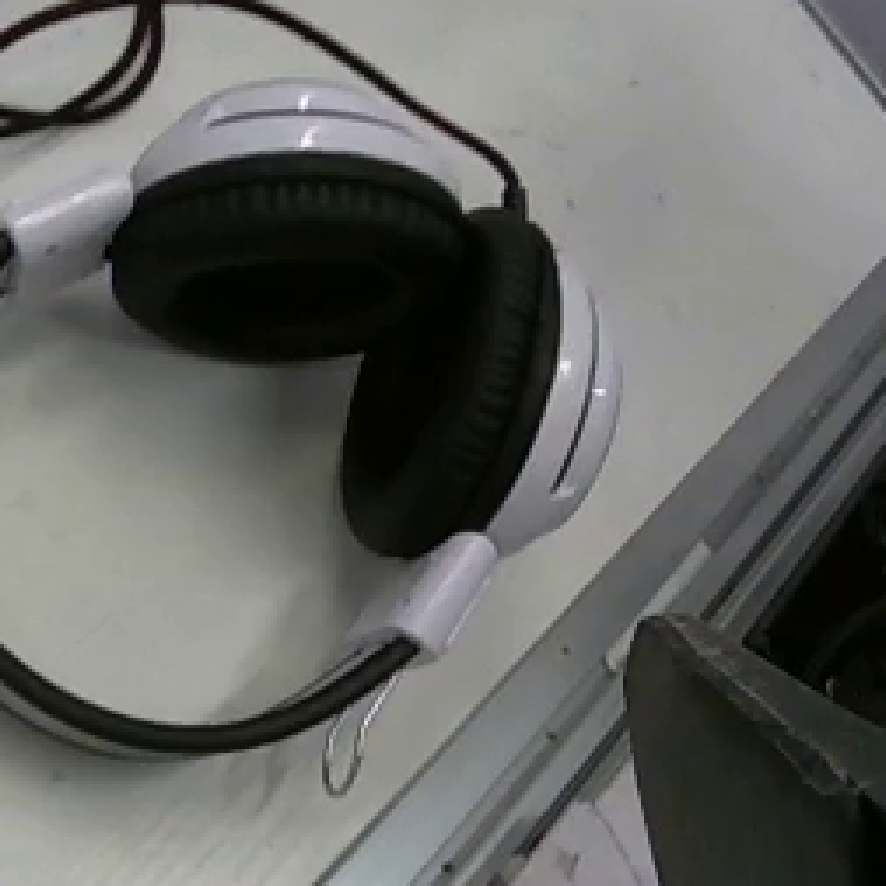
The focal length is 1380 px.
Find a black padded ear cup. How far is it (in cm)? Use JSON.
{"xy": [450, 400], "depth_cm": 35.9}
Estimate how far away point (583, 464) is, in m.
0.37
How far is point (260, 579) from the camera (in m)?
0.41
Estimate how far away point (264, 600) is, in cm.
40.4
